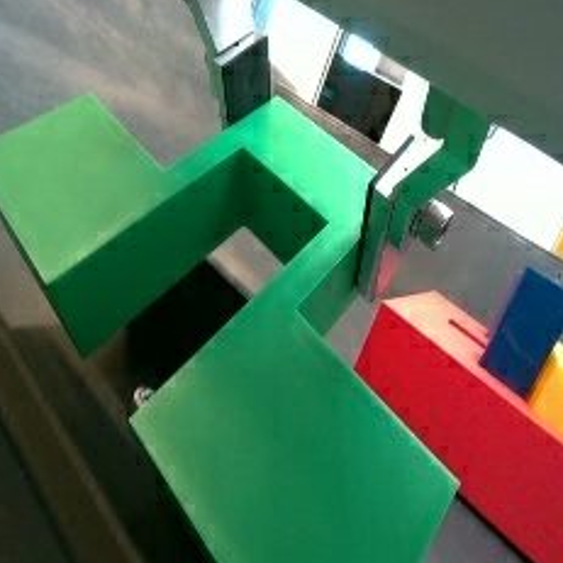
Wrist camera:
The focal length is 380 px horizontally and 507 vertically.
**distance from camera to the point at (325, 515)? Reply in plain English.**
Seen from the camera, the point at (325, 515) lies at a depth of 3.3 in.

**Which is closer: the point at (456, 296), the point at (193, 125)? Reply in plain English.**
In the depth comparison of the point at (456, 296) and the point at (193, 125), the closer one is the point at (193, 125).

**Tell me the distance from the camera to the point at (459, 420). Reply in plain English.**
The z-distance from the camera to the point at (459, 420) is 8.7 in.

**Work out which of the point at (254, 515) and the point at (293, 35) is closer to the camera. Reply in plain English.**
Between the point at (254, 515) and the point at (293, 35), the lens is nearest to the point at (254, 515).

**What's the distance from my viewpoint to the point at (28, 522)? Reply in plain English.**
By my estimate, the point at (28, 522) is 3.9 in from the camera.

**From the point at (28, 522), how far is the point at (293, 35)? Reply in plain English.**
In the real scene, the point at (28, 522) and the point at (293, 35) are separated by 107.1 in, point to point.

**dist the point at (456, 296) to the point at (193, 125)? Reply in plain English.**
As the crow flies, the point at (456, 296) to the point at (193, 125) is 14.5 in.

